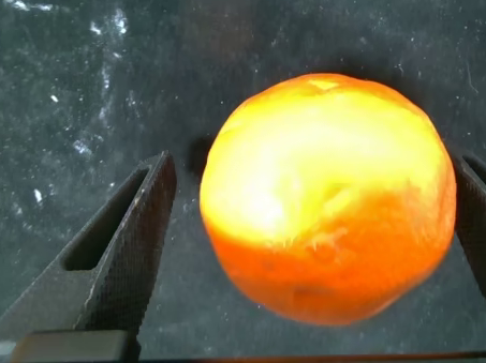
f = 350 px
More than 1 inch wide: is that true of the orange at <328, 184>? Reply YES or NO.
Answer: YES.
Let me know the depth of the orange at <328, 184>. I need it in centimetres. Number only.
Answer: 7.0
